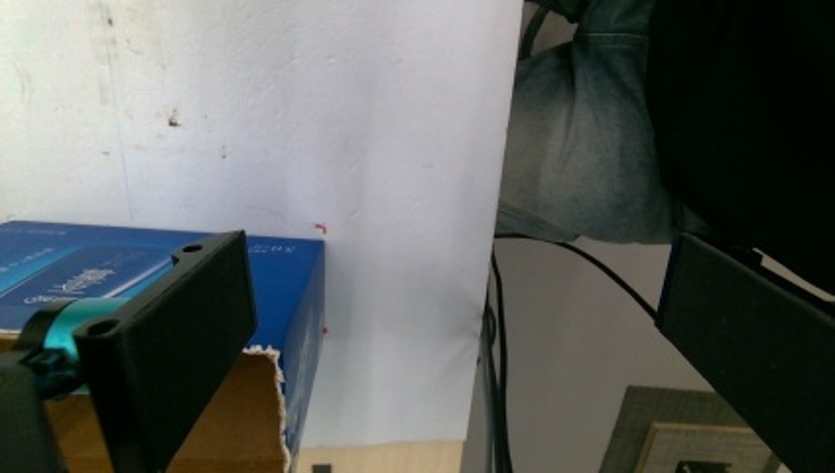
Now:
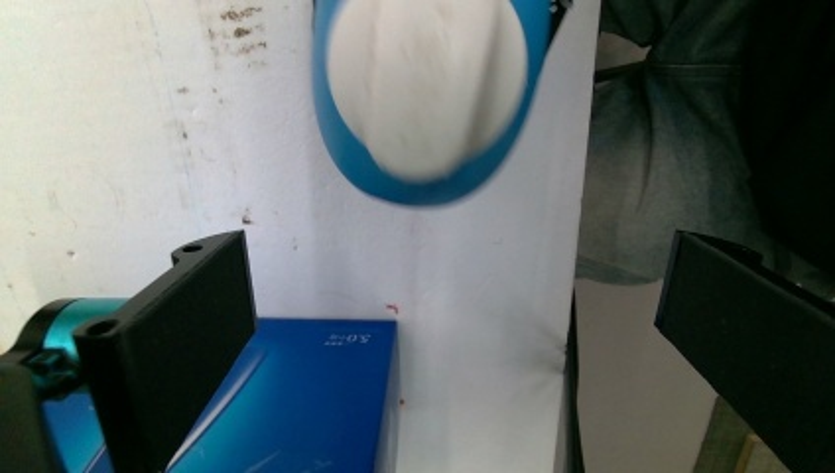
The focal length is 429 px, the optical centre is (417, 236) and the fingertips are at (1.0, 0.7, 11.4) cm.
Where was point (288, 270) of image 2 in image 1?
[215, 181]
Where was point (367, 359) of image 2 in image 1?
[290, 270]
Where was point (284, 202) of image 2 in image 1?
[215, 105]
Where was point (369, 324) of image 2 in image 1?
[295, 240]
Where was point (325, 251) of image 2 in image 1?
[256, 162]
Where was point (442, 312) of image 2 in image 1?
[369, 234]
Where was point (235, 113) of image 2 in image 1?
[168, 4]
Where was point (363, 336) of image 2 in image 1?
[288, 247]
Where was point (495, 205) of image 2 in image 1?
[427, 129]
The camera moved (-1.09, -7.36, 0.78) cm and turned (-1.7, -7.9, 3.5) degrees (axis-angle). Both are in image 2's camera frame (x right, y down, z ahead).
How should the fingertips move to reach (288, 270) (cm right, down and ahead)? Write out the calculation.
In image 1: (215, 181)
Lens distortion: small
Corrected for the turn = (215, 181) rotated by (1.7, 7.9, -3.5) degrees = (280, 181)
Parallax in y = 181 - 270 = -89 px
Pixels from centre = 181 - 236 = -55 px
Depth = (focal length * move down - pixels from centre * move ahead) / parallax = (429 * (-7.36) - (-55) * 0.78) / (-89) = (-3157.44 - (-42.9)) / (-89) = -3114.54 / (-89) = 35.0 cm
Right of the camera = (x - centre x) * depth / focal length = (288 - 417) * 35.0 / 429 = -10.5 cm
Down from the camera = (y - centre y) * depth / focal length = (270 - 236) * 35.0 / 429 = 2.8 cm
Offset = (right, down, depth) - fingertips = (-10.5, 2.8, 35.0) - (1.0, 0.7, 11.4) = (-11.5, 2.1, 23.6) cm
Between the fingers? no
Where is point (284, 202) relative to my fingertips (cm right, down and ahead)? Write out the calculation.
In image 1: (215, 105)
Lens distortion: small
Corrected for the turn = (215, 105) rotated by (1.7, 7.9, -3.5) degrees = (274, 109)
Parallax in y = 109 - 202 = -93 px
Pixels from centre = 109 - 236 = -127 px
Depth = (focal length * move down - pixels from centre * move ahead) / parallax = (429 * (-7.36) - (-127) * 0.78) / (-93) = (-3157.44 - (-99.06)) / (-93) = -3058.38 / (-93) = 32.9 cm
Right of the camera = (x - centre x) * depth / focal length = (284 - 417) * 32.9 / 429 = -10.2 cm
Down from the camera = (y - centre y) * depth / focal length = (202 - 236) * 32.9 / 429 = -2.6 cm
Offset = (right, down, depth) - fingertips = (-10.2, -2.6, 32.9) - (1.0, 0.7, 11.4) = (-11.2, -3.3, 21.5) cm
Between the fingers? no
